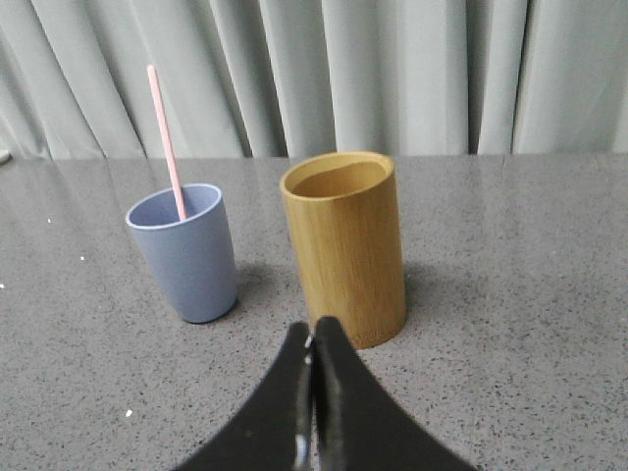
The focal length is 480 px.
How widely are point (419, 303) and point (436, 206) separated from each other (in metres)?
0.173

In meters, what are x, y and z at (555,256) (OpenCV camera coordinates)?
(0.216, 0.029, 0.429)

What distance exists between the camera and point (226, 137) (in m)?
0.788

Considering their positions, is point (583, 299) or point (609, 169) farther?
point (609, 169)

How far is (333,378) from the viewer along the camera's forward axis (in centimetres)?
8.5

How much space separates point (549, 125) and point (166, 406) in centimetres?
53.6

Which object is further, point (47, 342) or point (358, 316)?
point (47, 342)

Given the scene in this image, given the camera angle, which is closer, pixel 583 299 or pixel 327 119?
pixel 583 299

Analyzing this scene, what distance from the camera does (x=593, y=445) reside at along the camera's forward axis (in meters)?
0.272

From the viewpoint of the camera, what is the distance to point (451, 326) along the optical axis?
372 millimetres

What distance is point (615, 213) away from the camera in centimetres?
47.4

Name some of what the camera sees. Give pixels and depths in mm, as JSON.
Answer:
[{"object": "cup", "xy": [184, 250], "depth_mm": 374}]

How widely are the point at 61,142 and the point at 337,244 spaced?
0.793 m

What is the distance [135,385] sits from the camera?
372 mm

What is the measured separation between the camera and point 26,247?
623 millimetres

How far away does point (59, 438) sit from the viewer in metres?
0.338

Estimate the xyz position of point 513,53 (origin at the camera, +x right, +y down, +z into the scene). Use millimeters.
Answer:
(239, -202, 576)

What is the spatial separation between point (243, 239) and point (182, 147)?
13.63 inches
